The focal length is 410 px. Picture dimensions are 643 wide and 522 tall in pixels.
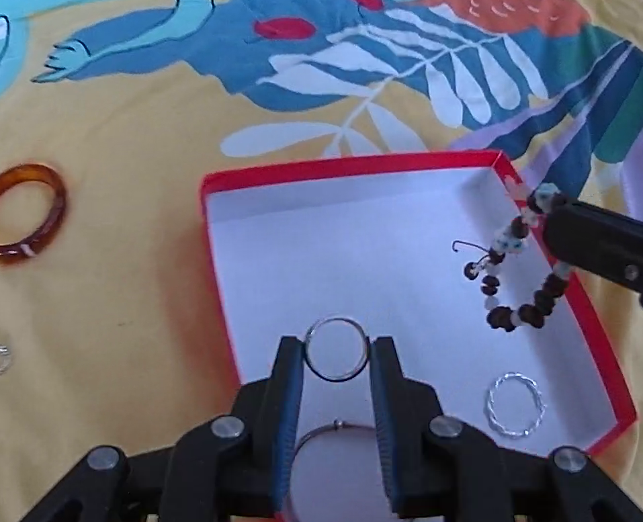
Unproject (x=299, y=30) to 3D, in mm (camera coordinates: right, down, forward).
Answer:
(-23, -230, 368)

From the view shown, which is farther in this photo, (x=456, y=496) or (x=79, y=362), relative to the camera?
(x=79, y=362)

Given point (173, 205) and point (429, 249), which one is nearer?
point (173, 205)

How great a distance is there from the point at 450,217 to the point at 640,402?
7.65 inches

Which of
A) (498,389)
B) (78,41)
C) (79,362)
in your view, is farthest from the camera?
(78,41)

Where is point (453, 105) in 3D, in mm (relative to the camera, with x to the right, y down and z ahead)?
(117, -139, 336)

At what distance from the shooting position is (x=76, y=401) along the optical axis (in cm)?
16.9

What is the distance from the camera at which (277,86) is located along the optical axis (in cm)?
30.5

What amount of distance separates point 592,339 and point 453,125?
0.673ft

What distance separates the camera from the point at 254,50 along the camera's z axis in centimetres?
33.3

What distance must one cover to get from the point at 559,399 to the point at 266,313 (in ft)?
0.605

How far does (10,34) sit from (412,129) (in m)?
0.447

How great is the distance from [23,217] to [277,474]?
0.788 ft

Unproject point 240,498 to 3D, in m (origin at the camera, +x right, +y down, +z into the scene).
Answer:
(-0.016, 0.046, 0.069)

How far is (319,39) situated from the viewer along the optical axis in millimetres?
362

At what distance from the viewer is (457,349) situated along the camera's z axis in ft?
0.731

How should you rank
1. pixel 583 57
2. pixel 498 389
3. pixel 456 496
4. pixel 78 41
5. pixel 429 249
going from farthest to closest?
pixel 583 57 > pixel 78 41 > pixel 429 249 > pixel 498 389 > pixel 456 496

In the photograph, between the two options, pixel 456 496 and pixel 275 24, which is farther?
pixel 275 24

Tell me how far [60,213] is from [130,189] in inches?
1.91

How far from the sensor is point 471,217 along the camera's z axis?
0.901ft

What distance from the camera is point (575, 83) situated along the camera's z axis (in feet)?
1.235

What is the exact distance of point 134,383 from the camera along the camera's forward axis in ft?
0.589

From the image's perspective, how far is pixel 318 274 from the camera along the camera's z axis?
0.232 m
